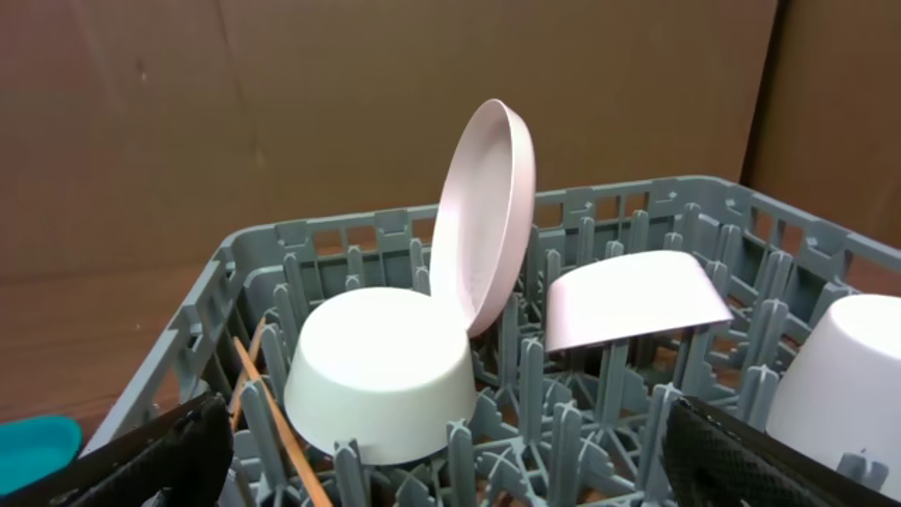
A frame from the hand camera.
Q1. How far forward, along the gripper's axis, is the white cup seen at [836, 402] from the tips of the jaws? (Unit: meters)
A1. 0.097m

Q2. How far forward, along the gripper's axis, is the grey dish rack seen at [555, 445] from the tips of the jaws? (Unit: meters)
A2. 0.096m

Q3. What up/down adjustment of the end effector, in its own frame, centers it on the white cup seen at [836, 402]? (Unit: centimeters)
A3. 8.5cm down

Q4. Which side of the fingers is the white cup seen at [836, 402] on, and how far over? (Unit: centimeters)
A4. 18.7cm to the right

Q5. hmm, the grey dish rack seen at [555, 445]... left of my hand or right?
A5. Right

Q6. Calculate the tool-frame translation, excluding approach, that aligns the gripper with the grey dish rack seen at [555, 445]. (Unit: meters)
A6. 0.054m to the right, then 0.113m down

